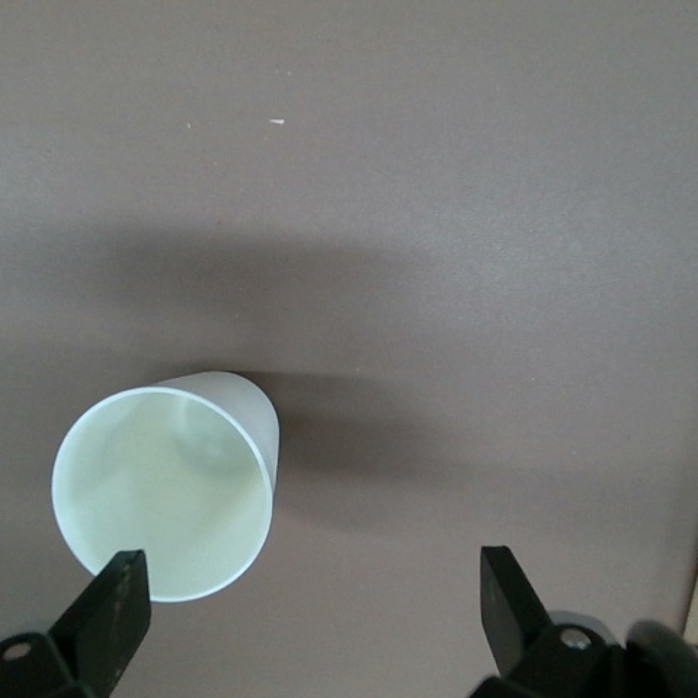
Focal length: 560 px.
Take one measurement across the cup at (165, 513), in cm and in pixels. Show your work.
True span ≈ 7.6 cm
Edge pixels: (165, 381), (165, 601)
Apparent span = 601 − 381 = 220 px
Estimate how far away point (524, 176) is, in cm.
24.2
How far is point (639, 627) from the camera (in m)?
0.108
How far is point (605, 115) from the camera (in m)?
0.237
